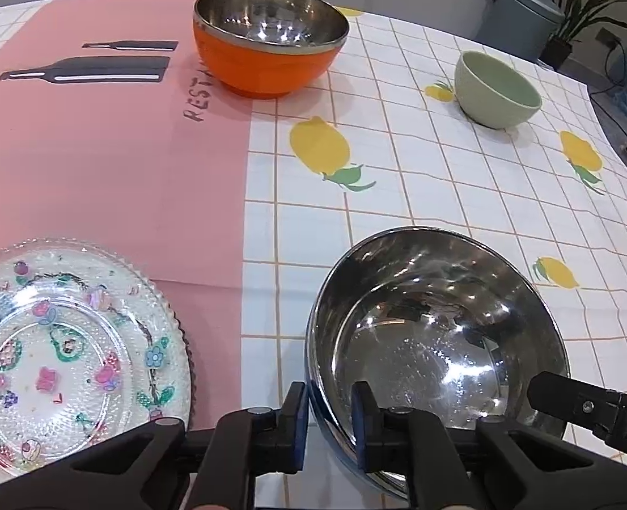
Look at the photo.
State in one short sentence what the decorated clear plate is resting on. The decorated clear plate is resting on the pink part of the table covering.
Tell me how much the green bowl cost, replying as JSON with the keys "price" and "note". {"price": null, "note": "The price can't be told from the photo."}
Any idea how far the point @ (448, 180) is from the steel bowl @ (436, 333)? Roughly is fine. 7 inches
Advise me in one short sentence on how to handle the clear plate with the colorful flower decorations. Hold it gently by its edges with light pressure, as it looks like it could chip or crack.
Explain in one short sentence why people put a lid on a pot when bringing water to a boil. A lid traps heat and steam, so the water boils faster and uses less energy.
